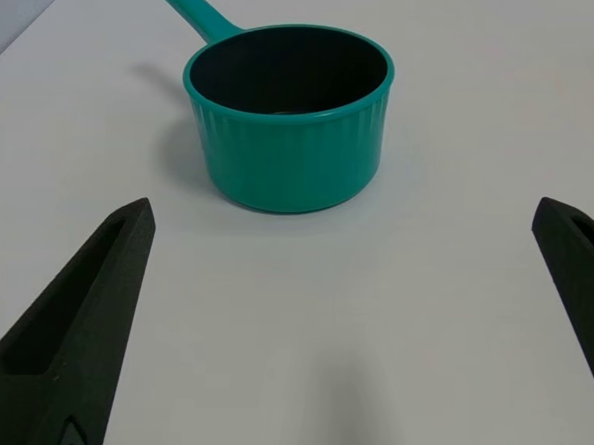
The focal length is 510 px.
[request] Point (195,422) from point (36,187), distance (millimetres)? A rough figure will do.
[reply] 193 millimetres.
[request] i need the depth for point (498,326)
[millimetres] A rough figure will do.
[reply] 219 millimetres.
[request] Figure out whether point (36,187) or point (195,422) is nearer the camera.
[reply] Point (195,422).
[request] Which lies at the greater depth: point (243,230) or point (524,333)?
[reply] Point (243,230).
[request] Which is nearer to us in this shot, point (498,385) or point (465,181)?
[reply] Point (498,385).
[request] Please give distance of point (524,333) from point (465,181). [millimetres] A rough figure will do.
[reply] 109 millimetres.
